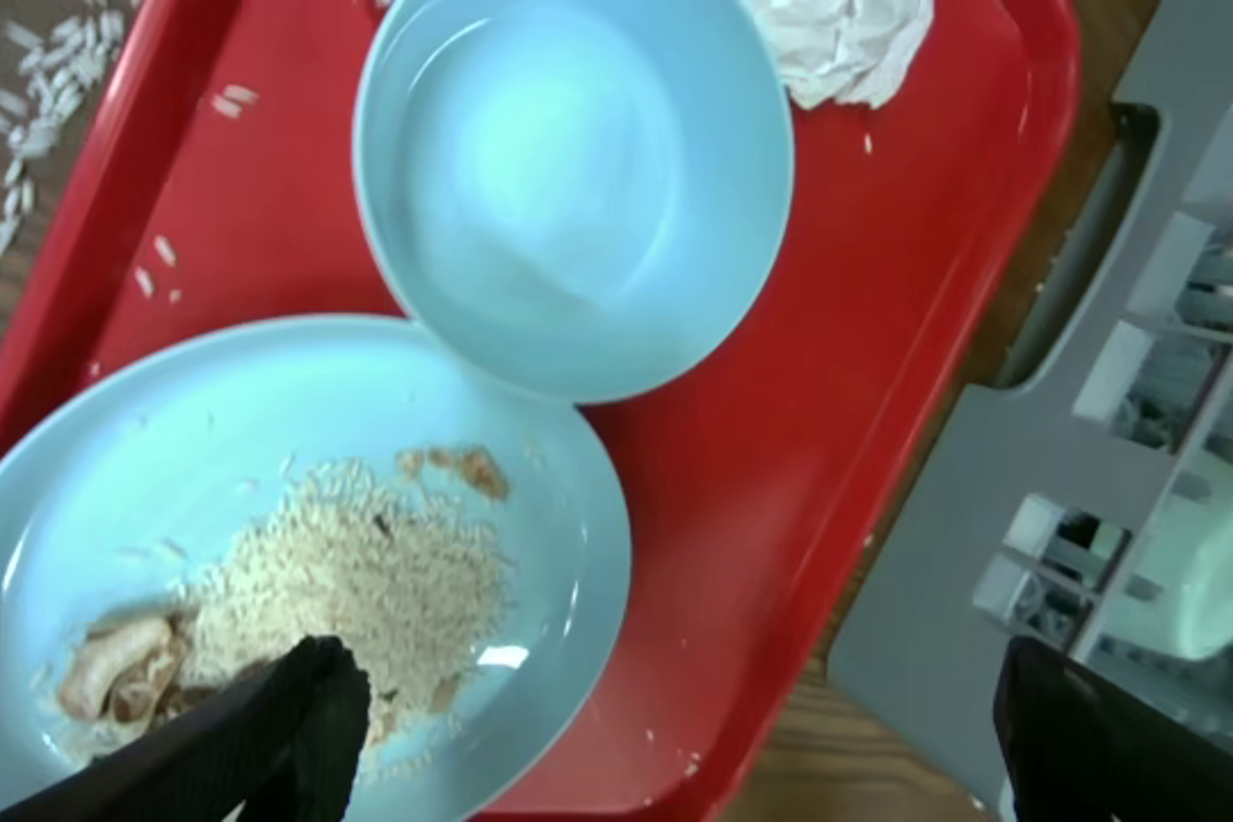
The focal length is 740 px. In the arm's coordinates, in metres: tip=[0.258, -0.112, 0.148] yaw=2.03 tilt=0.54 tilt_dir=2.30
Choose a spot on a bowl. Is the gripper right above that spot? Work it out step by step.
Bowl: pixel (576, 126)
Going straight down, the gripper lands at: (419, 383)
Gap right in the image ≈ 0.053 m
Gap up in the image ≈ 0.074 m
Image right, in the arm's axes = (cos(yaw), sin(yaw)) = (cos(2.03), sin(2.03)) = (-0.443, 0.896)
Image up, in the arm's axes = (-sin(yaw), cos(yaw)) = (-0.896, -0.443)
Move = gap right × image right + gap up × image up = 0.053 × (-0.443, 0.896) + 0.074 × (-0.896, -0.443) = (-0.090, 0.015) m
Target = tip + move = (0.258, -0.112) + (-0.090, 0.015) = (0.168, -0.097) m
Length of the move = √((-0.090)² + 0.015²) = 0.091 m
Lined up (within 0.02 m)? 0.091 ≥ 0.02, so no
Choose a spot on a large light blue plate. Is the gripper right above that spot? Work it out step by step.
Large light blue plate: pixel (323, 389)
Going straight down, the gripper lands at: (419, 383)
Gap right in the image ≈ -0.026 m
Gap up in the image ≈ 0.002 m
Image right, in the arm's axes = (cos(yaw), sin(yaw)) = (cos(2.03), sin(2.03)) = (-0.443, 0.896)
Image up, in the arm's axes = (-sin(yaw), cos(yaw)) = (-0.896, -0.443)
Move = gap right × image right + gap up × image up = -0.026 × (-0.443, 0.896) + 0.002 × (-0.896, -0.443) = (0.010, -0.024) m
Target = tip + move = (0.258, -0.112) + (0.010, -0.024) = (0.268, -0.136) m
Length of the move = √(0.010² + (-0.024)²) = 0.026 m
Lined up (within 0.02 m)? 0.026 ≥ 0.02, so no
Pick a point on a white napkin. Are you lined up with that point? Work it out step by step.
White napkin: pixel (845, 42)
Going straight down, the gripper lands at: (419, 383)
Gap right in the image ≈ 0.146 m
Gap up in the image ≈ 0.104 m
Image right, in the arm's axes = (cos(yaw), sin(yaw)) = (cos(2.03), sin(2.03)) = (-0.443, 0.896)
Image up, in the arm's axes = (-sin(yaw), cos(yaw)) = (-0.896, -0.443)
Move = gap right × image right + gap up × image up = 0.146 × (-0.443, 0.896) + 0.104 × (-0.896, -0.443) = (-0.158, 0.085) m
Target = tip + move = (0.258, -0.112) + (-0.158, 0.085) = (0.100, -0.027) m
Length of the move = √((-0.158)² + 0.085²) = 0.179 m
Lined up (within 0.02 m)? 0.179 ≥ 0.02, so no
